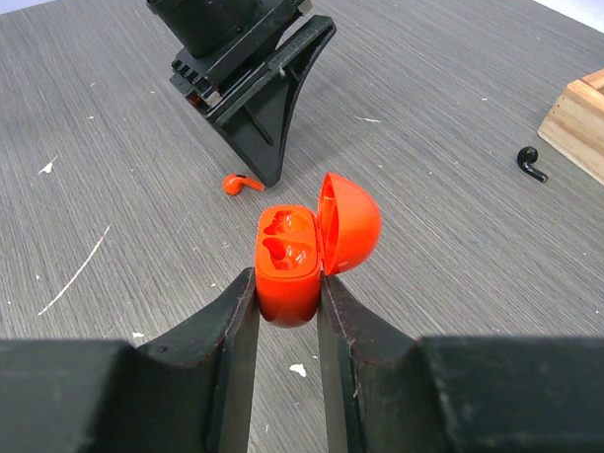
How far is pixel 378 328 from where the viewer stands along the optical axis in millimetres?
88

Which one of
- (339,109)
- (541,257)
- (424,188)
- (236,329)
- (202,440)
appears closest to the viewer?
(202,440)

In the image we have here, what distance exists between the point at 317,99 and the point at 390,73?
0.090 metres

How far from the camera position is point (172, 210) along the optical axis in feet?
1.000

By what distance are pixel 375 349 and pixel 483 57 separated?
0.454m

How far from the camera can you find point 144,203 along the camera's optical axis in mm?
309

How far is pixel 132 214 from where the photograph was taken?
30.2cm

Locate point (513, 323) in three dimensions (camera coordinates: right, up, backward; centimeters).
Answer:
(13.8, -6.3, -25.2)

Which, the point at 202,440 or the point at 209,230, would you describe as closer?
the point at 202,440

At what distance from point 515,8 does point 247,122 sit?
1.442 feet

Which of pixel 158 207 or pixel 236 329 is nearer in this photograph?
pixel 236 329

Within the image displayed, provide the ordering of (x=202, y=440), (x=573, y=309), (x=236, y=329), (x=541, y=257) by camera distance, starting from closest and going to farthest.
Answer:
(x=202, y=440) < (x=236, y=329) < (x=573, y=309) < (x=541, y=257)

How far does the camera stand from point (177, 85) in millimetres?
254

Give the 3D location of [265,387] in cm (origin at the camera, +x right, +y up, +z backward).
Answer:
(-2.1, -9.6, -22.8)

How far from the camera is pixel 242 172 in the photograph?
32.9cm

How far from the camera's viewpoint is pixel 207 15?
0.216 meters

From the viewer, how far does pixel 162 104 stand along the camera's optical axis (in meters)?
0.382

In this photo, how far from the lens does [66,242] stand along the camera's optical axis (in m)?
0.286

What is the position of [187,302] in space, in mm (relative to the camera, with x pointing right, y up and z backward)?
(-78, -51, -259)

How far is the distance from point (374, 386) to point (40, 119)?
1.422 feet

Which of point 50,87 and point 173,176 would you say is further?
point 50,87

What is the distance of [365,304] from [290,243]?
148mm

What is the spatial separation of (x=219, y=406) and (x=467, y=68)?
44.6cm
